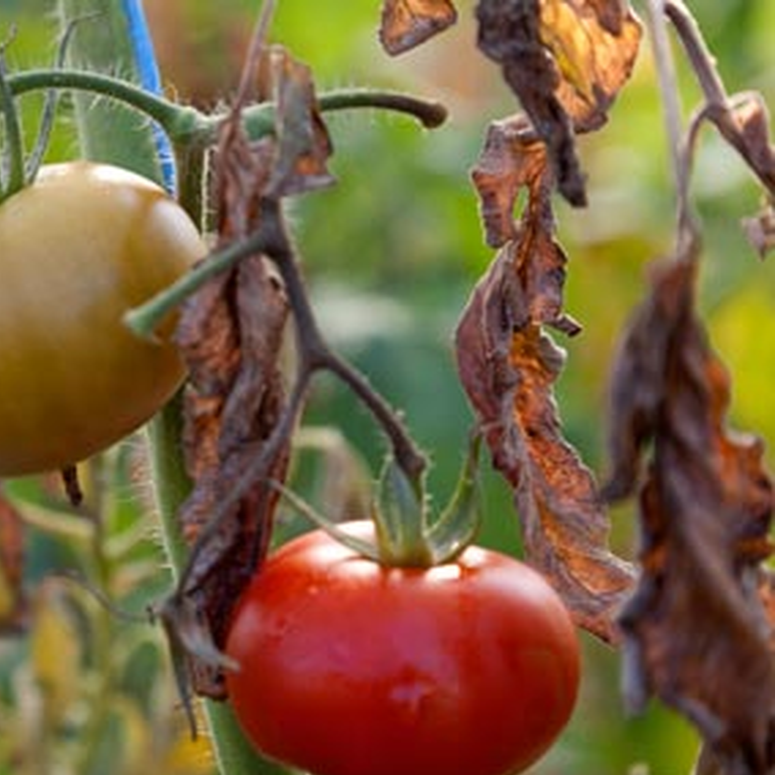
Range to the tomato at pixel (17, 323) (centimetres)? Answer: 64.7 centimetres.
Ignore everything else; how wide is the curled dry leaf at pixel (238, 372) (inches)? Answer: 0.7 inches.
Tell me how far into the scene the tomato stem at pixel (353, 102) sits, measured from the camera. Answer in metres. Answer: 0.665 metres.
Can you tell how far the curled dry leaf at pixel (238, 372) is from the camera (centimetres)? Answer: 64.2 centimetres.
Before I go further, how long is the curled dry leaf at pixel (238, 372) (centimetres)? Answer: 11.9 centimetres.
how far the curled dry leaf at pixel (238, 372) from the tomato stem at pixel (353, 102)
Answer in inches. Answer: 2.4 inches.
